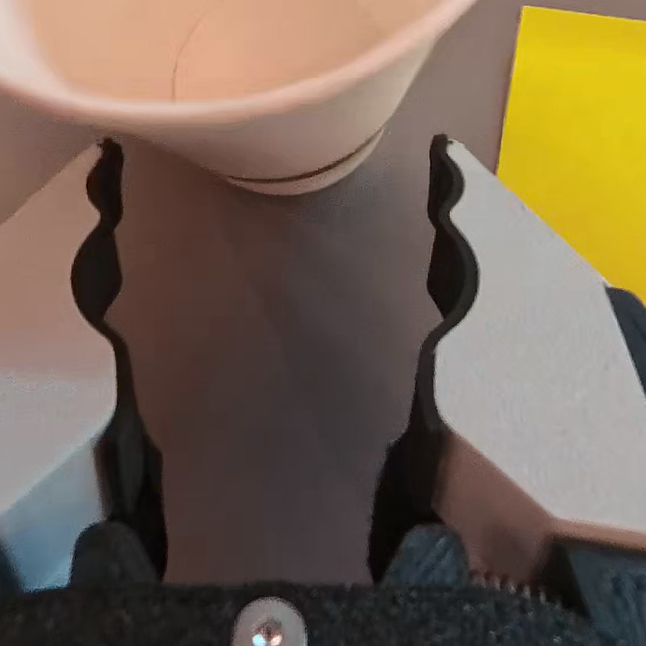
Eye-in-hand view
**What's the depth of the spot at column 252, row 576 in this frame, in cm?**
Roughly 17 cm.

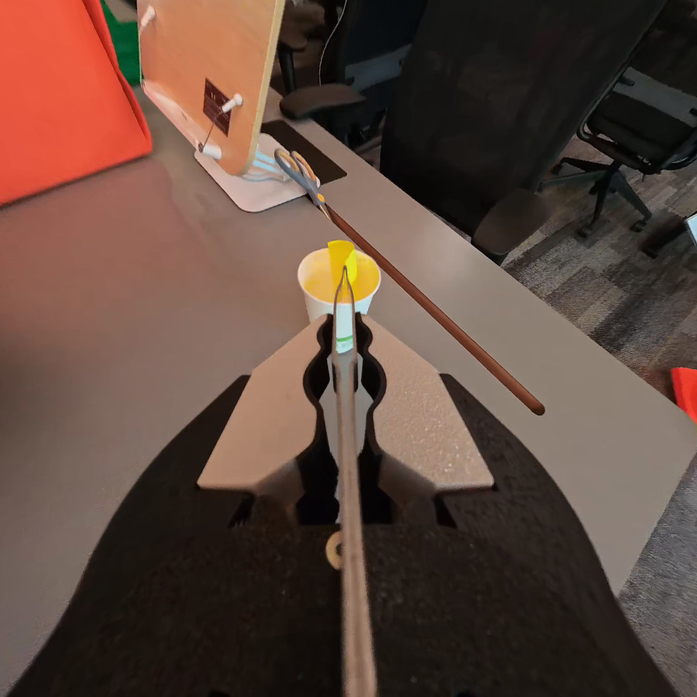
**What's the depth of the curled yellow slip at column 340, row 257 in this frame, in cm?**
Roughly 32 cm.

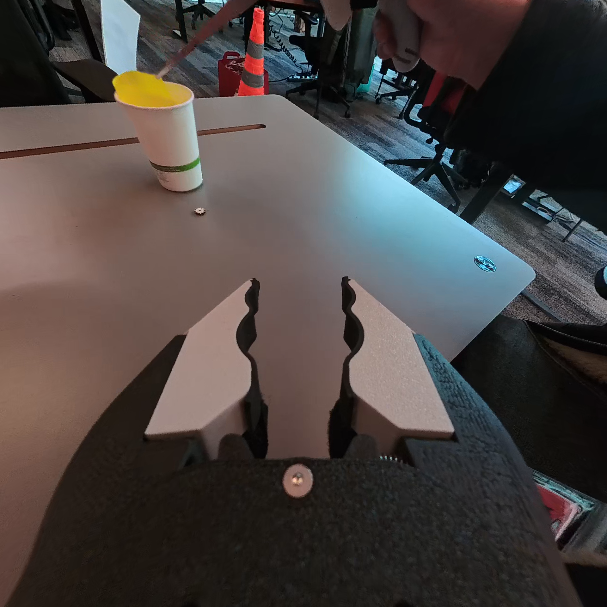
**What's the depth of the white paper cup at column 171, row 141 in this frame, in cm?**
Roughly 32 cm.

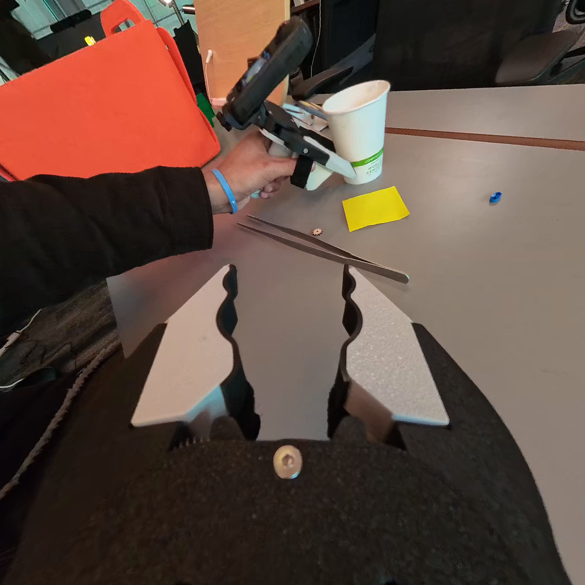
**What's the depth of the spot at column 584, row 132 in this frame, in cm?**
Roughly 31 cm.

